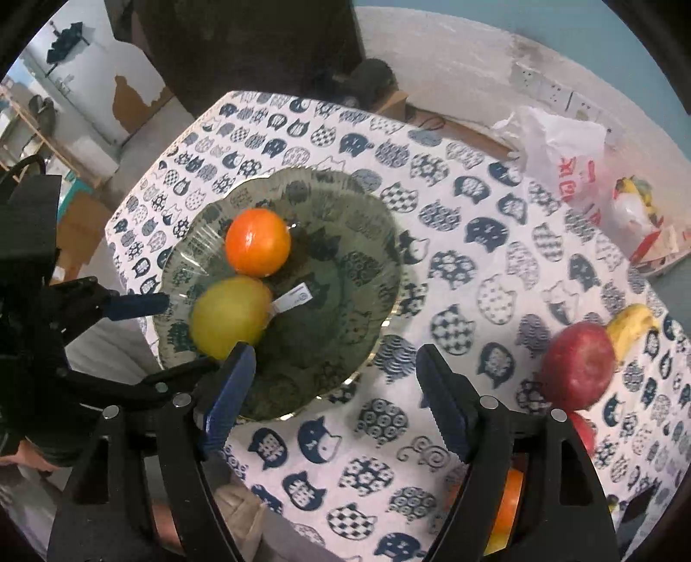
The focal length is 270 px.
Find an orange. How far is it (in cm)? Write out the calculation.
Position in the image: (258, 238)
Edge pixels: (248, 275), (267, 209)
Span in pixels = sqrt((267 - 248)^2 + (275 - 209)^2) = 69 px
Actual span: about 6.4 cm
Distance from the camera = focal length * actual span / span in pixels = 270 * 6.4 / 69 = 25.0 cm
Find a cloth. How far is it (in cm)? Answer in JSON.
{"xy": [502, 266], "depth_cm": 19.6}
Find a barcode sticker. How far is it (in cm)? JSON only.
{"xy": [298, 295], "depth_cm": 25.5}
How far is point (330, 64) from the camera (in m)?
0.635
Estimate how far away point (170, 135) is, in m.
1.317
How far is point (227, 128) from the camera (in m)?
0.408
